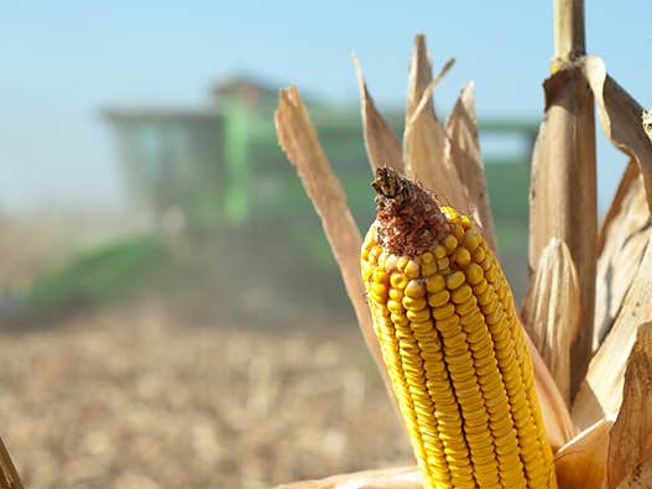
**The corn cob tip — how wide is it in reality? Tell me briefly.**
The corn cob tip measures 2.9 cm across.

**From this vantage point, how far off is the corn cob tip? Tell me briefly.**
The corn cob tip is at a depth of 68.8 cm.

